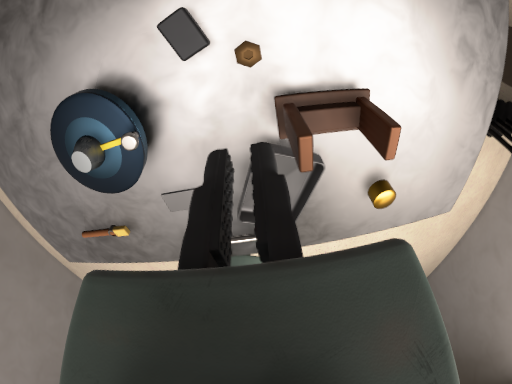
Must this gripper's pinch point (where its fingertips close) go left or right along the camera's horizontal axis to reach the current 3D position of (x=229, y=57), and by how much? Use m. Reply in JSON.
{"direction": "left", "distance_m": 0.021}

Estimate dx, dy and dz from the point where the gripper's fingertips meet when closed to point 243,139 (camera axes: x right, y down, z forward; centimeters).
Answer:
(-0.8, -3.8, 15.8)

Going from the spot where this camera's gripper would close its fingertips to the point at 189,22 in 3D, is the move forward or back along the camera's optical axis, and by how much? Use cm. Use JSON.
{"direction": "forward", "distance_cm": 3.8}

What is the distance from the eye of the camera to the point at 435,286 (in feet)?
9.80

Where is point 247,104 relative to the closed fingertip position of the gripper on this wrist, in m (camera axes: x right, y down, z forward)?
(-0.002, -0.075, 0.125)

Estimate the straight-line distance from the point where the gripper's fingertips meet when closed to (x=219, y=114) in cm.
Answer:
15.1

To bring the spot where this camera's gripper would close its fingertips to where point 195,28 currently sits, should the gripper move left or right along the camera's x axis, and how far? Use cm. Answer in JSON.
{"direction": "left", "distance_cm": 5.3}

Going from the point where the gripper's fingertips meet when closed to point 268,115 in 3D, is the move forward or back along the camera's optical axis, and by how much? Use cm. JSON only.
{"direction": "forward", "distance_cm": 13.6}

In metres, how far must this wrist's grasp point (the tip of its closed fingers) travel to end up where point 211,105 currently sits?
0.15

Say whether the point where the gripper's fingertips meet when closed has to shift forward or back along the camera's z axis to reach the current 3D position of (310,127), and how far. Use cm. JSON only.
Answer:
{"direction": "forward", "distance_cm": 10.6}

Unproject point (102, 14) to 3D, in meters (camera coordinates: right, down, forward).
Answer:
(-0.180, -0.208, 0.151)

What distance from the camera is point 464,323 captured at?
198.0cm

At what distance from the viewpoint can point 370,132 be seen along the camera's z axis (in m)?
0.21

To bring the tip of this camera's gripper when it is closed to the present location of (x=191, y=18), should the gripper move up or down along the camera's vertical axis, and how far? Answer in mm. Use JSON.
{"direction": "up", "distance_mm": 144}

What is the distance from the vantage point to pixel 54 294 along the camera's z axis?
6.278 feet

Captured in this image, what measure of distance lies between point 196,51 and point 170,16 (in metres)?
0.05

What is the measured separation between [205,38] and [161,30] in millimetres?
49

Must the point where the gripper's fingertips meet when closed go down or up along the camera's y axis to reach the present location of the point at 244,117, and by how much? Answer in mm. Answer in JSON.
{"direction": "up", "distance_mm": 62}

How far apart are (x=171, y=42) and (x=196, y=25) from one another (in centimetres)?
3.2

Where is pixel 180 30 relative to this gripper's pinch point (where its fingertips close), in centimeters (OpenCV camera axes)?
(-6.9, -13.3, 4.3)
